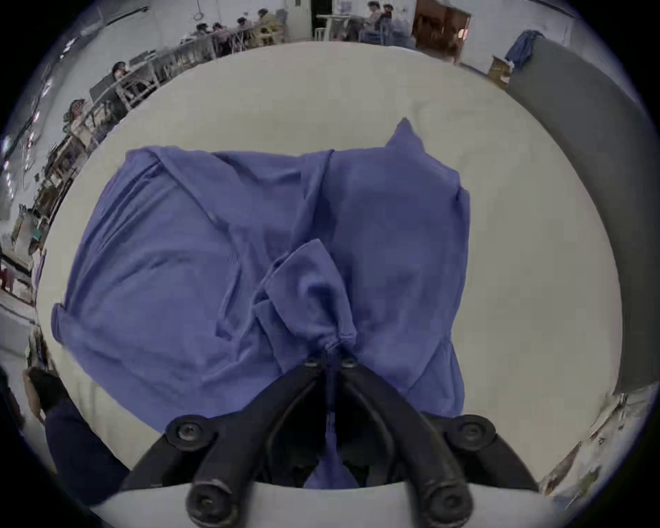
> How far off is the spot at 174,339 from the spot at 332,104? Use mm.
353 mm.
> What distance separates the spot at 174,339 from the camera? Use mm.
173 mm.
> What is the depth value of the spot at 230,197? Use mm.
188 mm.
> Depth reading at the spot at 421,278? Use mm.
163 mm.
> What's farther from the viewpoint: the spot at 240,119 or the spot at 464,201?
The spot at 240,119.
